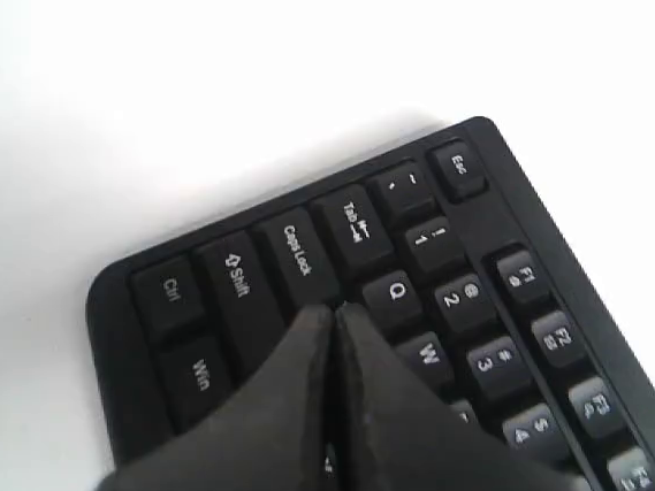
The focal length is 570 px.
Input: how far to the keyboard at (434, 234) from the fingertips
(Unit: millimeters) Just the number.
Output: 64
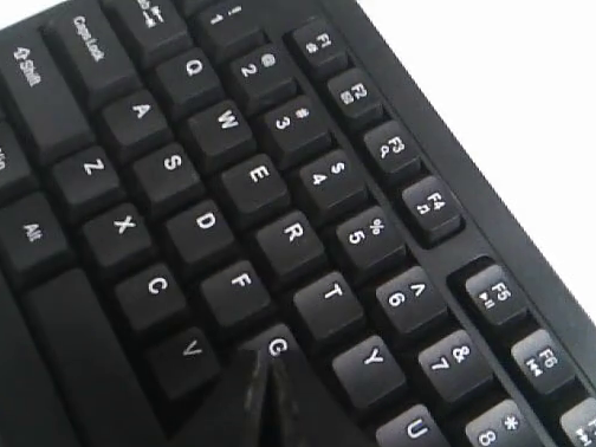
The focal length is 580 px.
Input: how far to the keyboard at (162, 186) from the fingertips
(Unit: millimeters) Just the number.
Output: 69
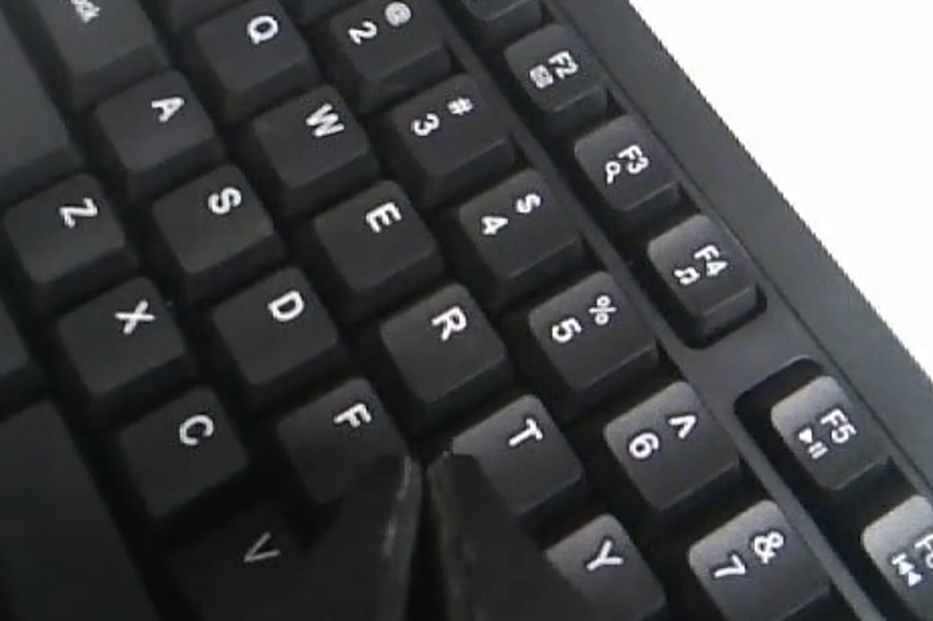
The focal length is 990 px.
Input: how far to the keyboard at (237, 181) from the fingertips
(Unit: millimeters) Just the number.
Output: 64
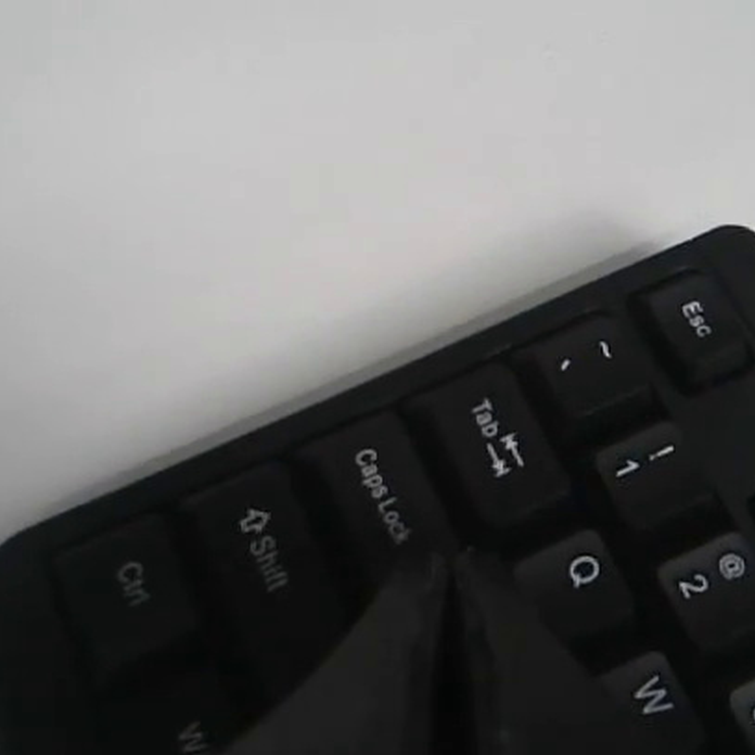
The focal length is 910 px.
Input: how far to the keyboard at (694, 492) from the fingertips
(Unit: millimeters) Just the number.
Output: 45
